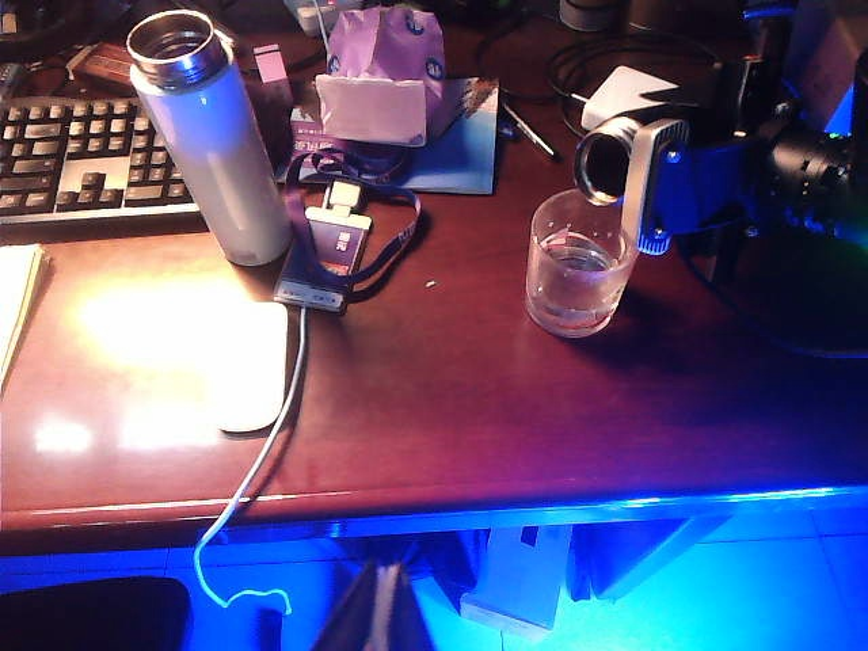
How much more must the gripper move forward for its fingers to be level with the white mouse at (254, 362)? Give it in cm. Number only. 34.3
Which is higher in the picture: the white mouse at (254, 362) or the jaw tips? the white mouse at (254, 362)
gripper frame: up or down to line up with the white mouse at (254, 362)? down
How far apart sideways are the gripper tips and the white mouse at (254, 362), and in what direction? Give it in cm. 14.4 left
